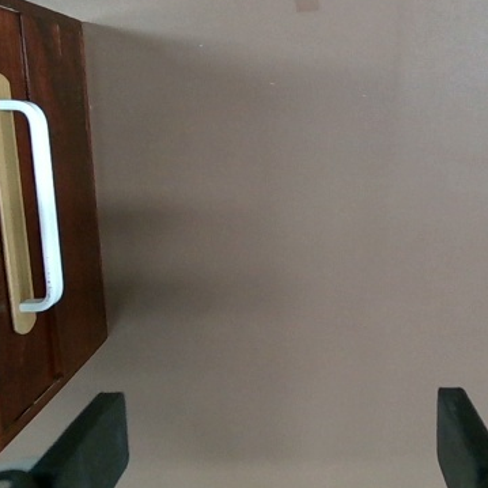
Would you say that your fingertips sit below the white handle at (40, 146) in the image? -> yes
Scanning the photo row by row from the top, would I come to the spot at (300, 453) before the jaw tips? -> no
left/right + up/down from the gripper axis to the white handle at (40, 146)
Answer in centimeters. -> left by 20, then up by 6
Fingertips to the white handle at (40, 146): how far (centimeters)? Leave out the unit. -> 33
